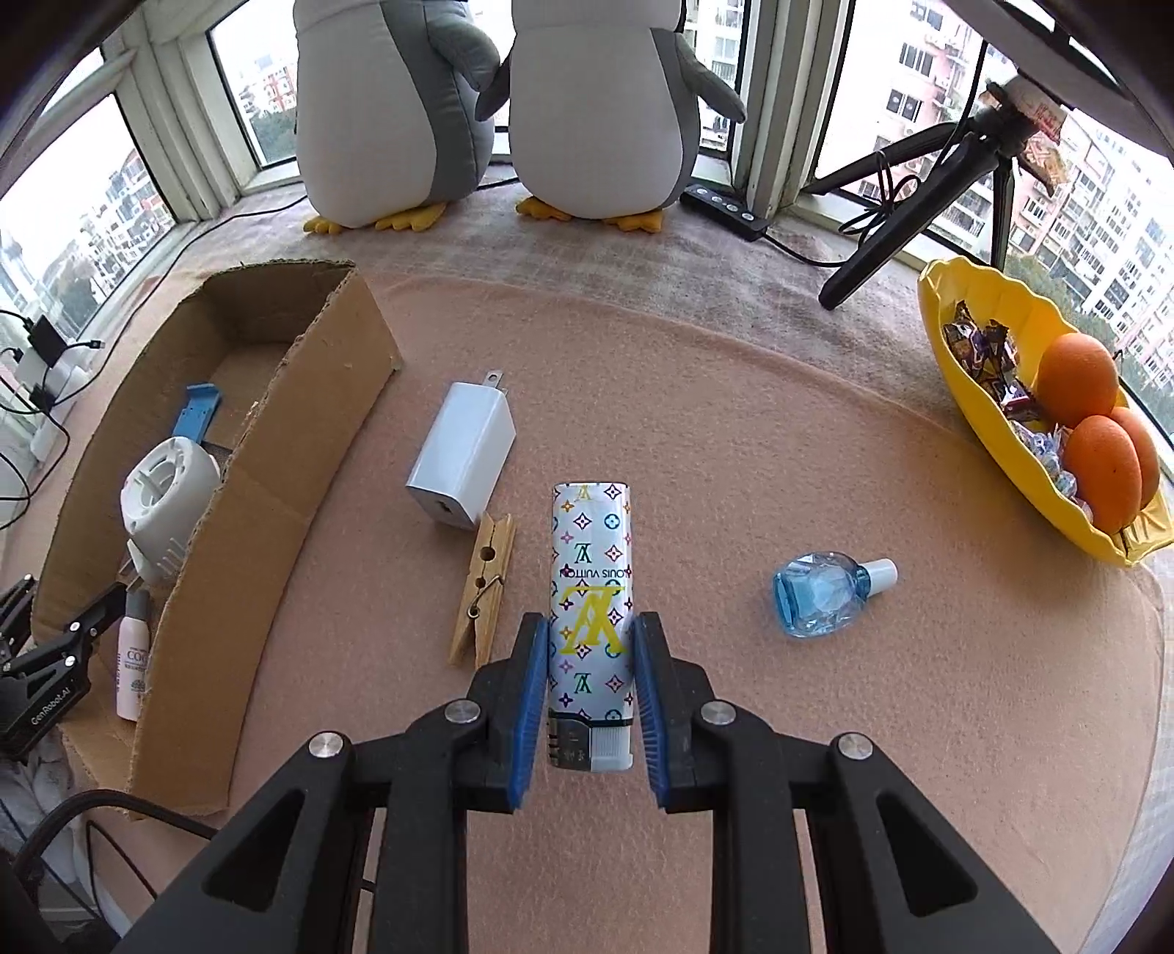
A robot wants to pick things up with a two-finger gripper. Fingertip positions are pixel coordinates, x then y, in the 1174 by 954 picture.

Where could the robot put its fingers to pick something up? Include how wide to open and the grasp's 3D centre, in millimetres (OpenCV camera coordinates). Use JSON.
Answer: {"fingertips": [[409, 506], [531, 488]], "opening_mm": 51, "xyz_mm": [-48, -5, 175]}

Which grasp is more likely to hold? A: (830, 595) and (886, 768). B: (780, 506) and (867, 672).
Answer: B

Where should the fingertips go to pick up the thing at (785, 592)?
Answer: [[794, 523], [853, 658]]

